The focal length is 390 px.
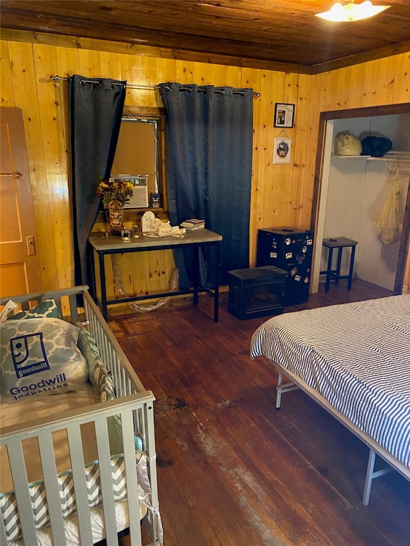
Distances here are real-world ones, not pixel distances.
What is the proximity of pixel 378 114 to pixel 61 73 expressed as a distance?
293 cm

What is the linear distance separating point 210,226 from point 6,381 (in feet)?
8.88

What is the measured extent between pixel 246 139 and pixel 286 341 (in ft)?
8.60

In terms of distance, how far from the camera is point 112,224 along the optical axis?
3.63 meters

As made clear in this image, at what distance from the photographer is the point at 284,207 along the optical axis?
472 cm

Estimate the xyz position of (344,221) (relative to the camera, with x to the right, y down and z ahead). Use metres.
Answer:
(1.88, -0.69, 5.22)

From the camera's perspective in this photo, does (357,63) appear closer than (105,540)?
No

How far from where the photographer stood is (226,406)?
2.64 metres

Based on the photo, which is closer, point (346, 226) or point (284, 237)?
point (284, 237)

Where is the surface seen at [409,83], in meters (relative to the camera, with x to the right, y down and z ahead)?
(1.77, -1.64, 3.35)

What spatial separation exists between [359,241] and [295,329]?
349cm

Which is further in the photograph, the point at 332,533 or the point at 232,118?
the point at 232,118

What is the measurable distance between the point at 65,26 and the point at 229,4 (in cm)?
140

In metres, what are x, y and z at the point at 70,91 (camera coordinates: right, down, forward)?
(-1.17, -1.57, 3.36)

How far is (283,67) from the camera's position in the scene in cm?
422

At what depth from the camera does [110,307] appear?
414cm

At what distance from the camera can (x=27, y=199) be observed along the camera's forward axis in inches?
133

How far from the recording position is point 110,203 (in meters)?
3.55

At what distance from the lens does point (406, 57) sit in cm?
334

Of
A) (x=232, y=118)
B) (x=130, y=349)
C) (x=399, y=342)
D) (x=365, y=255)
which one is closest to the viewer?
(x=399, y=342)

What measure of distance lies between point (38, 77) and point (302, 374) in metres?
3.18

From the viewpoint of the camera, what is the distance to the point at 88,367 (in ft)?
6.72

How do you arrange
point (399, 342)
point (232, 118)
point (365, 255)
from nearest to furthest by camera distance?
point (399, 342) < point (232, 118) < point (365, 255)
